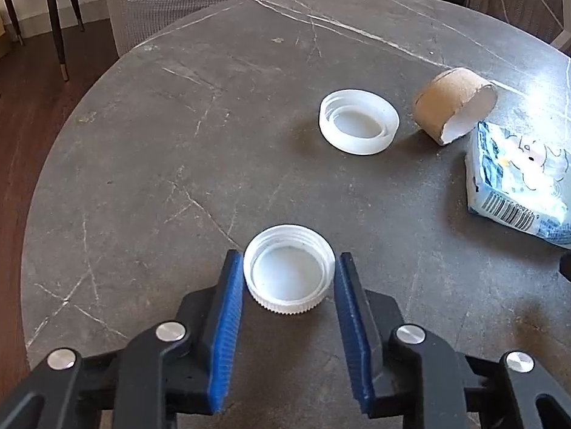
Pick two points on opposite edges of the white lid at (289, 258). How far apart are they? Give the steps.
True size ≈ 3.2 cm
Opposite edges: (289, 224), (289, 314)
Apparent size = 314 - 224 = 90 px
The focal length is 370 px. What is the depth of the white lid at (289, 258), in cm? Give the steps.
Depth = focal length * true size / apparent size = 370 * 3.2 / 90 = 13.2 cm
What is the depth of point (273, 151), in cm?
17.6
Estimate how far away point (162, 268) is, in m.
0.131
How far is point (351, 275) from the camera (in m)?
0.106
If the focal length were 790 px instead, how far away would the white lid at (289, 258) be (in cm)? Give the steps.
Depth = focal length * true size / apparent size = 790 * 3.2 / 90 = 28.1 cm
